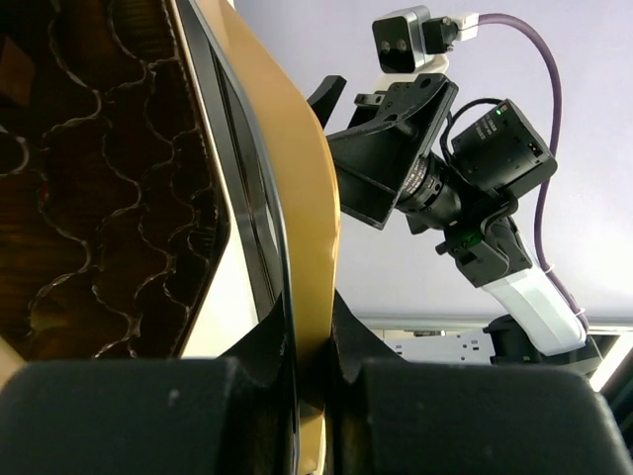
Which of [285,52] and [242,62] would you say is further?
[285,52]

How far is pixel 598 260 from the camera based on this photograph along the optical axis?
0.735 meters

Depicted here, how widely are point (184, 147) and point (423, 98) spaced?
15.1cm

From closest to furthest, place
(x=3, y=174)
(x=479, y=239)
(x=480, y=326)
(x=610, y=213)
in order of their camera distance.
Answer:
(x=3, y=174), (x=479, y=239), (x=610, y=213), (x=480, y=326)

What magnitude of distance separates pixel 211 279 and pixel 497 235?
259 millimetres

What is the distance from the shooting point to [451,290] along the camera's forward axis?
89.5 centimetres

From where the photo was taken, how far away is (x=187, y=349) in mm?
227

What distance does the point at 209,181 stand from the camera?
0.271 metres

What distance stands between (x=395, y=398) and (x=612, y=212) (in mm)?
826

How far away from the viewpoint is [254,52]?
0.086 metres

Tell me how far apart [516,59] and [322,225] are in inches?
25.34

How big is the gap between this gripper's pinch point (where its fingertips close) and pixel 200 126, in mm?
152

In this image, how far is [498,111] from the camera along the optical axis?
29.6cm

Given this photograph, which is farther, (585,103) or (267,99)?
(585,103)

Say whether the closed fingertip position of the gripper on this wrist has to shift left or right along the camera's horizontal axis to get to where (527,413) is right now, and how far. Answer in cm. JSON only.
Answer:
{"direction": "right", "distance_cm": 2.1}

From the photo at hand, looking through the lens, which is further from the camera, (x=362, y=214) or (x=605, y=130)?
(x=605, y=130)

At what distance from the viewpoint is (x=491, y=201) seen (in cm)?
33.9

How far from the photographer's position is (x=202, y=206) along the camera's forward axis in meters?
0.270

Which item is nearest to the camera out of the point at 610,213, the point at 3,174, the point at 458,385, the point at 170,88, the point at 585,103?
the point at 458,385

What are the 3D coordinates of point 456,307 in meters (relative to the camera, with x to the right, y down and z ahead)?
(0.331, 0.161, 0.924)

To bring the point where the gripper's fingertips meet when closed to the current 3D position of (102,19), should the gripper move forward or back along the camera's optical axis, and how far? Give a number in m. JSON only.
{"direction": "forward", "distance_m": 0.026}

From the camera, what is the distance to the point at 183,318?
9.29 inches

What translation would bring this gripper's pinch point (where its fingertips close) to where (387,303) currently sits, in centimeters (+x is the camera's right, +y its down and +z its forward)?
(17.2, 13.6, 79.1)

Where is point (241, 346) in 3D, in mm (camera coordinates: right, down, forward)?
(-16, 23, 83)

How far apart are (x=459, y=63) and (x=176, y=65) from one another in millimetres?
508

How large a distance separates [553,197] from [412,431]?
2.523 feet

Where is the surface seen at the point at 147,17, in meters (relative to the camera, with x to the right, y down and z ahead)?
(-0.091, -0.120, 0.207)
